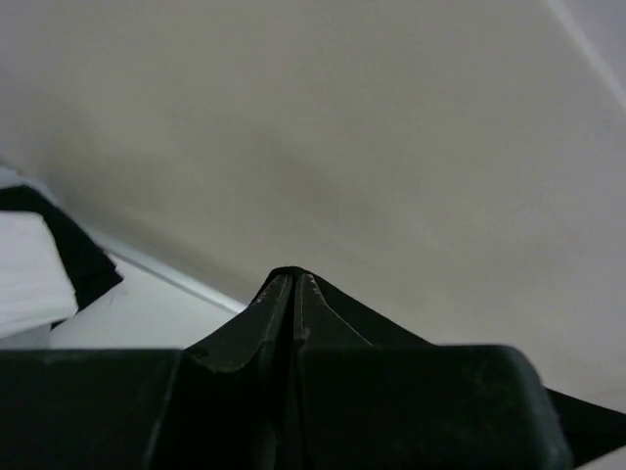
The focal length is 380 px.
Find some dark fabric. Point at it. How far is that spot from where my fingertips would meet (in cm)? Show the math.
Where the fingertips would meet: at (293, 283), depth ≈ 14.9 cm
Dark fabric: at (90, 269), depth ≈ 47.7 cm
Forward = object depth − fingertip depth = 47.7 − 14.9 = 32.8 cm
Right of the fingertips ≈ -26.6 cm
Down from the fingertips ≈ 2.0 cm
Distance = √(forward² + right² + down²) = √(32.8² + (-26.6)² + 2.0²) = 42.3 cm
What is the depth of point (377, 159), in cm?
42.1
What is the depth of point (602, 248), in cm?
47.5
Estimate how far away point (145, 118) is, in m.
0.418
